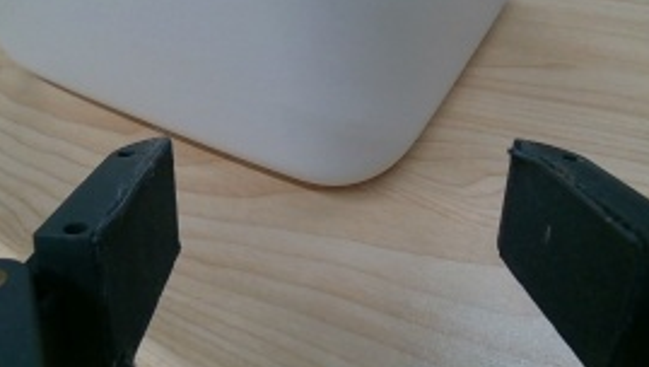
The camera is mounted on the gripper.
Distance of the point at (539, 266) from the lens, in m? Number only.
=> 0.093
Taking the point at (126, 298) as the reference, how far behind it is the point at (404, 247) in depth, in m? Number only.
=> 0.110
Compute the depth of the point at (488, 237) in camera coordinates. Use m. Number only.
=> 0.185
Is the point at (194, 232) more in the foreground than the point at (546, 39)?
=> Yes.
So how far away from us is the point at (416, 49) in this picture, in m? Number only.
=> 0.161
How much distance lies between the point at (126, 298) and the point at (546, 39), point to point, in m? Number only.
=> 0.227
